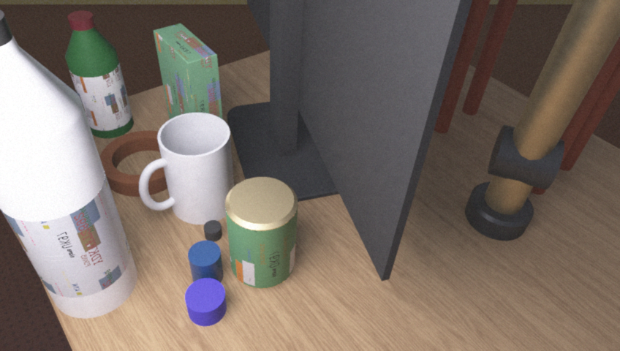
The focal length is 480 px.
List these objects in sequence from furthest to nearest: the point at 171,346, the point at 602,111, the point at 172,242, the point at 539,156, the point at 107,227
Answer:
the point at 602,111
the point at 172,242
the point at 539,156
the point at 171,346
the point at 107,227

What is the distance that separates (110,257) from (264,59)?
1.739 feet

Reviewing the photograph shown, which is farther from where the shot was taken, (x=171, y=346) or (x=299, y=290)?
(x=299, y=290)

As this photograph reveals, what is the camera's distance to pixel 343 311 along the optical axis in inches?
20.75

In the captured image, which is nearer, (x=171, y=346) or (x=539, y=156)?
(x=171, y=346)

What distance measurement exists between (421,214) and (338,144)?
0.193 metres

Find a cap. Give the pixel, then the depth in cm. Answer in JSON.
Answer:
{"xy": [213, 230], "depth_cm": 57.7}

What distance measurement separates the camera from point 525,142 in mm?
523

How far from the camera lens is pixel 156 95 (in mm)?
796

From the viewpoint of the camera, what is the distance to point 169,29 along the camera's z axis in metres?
0.597

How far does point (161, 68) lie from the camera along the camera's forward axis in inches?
24.70

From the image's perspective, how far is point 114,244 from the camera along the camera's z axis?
470mm

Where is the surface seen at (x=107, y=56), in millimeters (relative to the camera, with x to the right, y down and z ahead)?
(-268, -157, 639)

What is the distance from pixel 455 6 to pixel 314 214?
15.40 inches

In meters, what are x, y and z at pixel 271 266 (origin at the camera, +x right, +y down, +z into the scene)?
(-0.041, 0.097, 0.512)

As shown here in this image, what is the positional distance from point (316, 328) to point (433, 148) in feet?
1.166

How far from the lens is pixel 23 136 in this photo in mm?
345

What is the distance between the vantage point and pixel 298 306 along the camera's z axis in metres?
0.529
